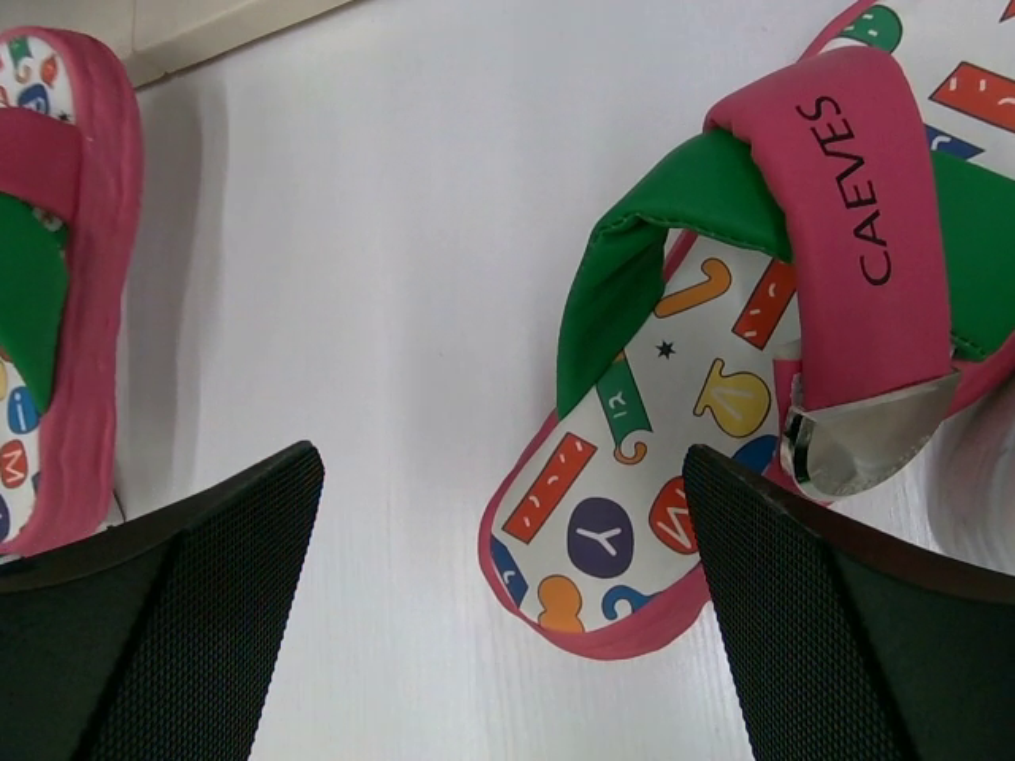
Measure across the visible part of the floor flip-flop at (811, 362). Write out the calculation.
Physical size ≈ 9.9 cm
Edges: (649, 176), (902, 467)
Apparent size = sqrt((902 - 649)^2 + (467 - 176)^2) = 386 px
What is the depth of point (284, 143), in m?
0.332
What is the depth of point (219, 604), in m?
0.097
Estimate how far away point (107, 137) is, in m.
0.287
